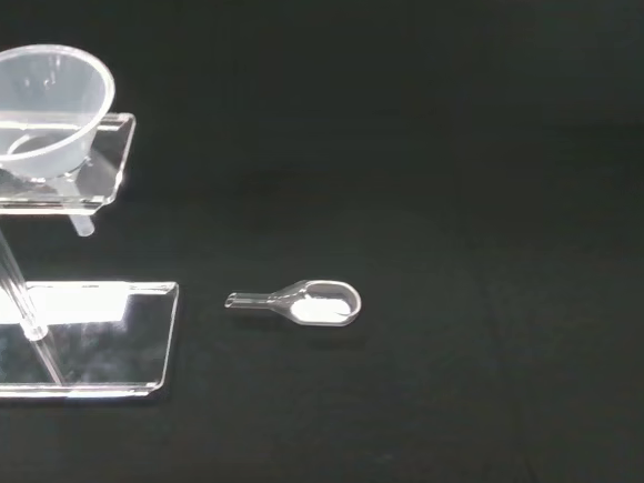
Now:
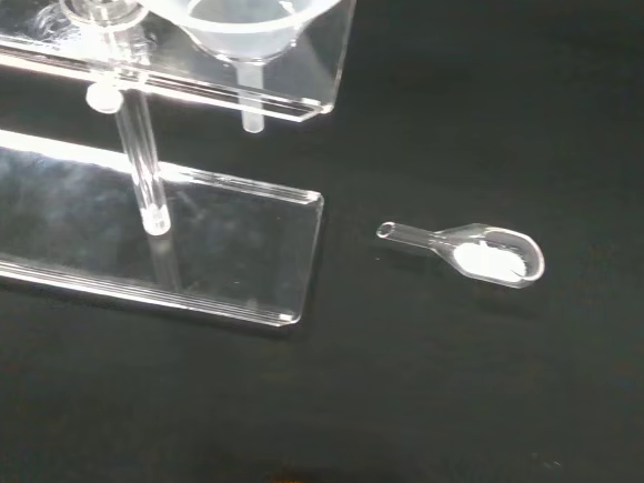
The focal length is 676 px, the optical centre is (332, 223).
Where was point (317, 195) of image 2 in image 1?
[173, 285]
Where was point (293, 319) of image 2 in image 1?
[157, 384]
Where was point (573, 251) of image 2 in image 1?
[388, 289]
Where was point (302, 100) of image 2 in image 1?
[93, 197]
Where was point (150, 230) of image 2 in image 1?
[30, 336]
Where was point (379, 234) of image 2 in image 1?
[226, 305]
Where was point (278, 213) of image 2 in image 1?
[140, 304]
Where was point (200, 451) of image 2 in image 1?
out of view
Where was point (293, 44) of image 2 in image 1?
[88, 160]
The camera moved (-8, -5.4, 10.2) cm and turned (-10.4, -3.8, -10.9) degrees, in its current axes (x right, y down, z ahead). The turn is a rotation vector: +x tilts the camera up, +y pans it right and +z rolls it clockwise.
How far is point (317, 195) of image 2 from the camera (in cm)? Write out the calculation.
Match in image 1: (173, 285)
Lens distortion: small
Corrected for the turn = (173, 285) rotated by (10.4, 3.8, 10.9) degrees = (222, 136)
Parallax in x = 222 - 317 = -95 px
Pixels from centre = 222 - 332 = -110 px
Depth = (focal length * move right - pixels from centre * move ahead) / parallax = (676 * (-8) - (-110) * 10.2) / (-95) = (-5408 - (-1122)) / (-95) = -4286 / (-95) = 45.1 cm
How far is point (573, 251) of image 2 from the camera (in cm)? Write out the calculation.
Match in image 1: (388, 289)
Lens distortion: small
Corrected for the turn = (388, 289) rotated by (10.4, 3.8, 10.9) degrees = (431, 180)
Parallax in x = 431 - 573 = -142 px
Pixels from centre = 431 - 332 = 99 px
Depth = (focal length * move right - pixels from centre * move ahead) / parallax = (676 * (-8) - 99 * 10.2) / (-142) = (-5408 - 1009.8) / (-142) = -6417.8 / (-142) = 45.2 cm
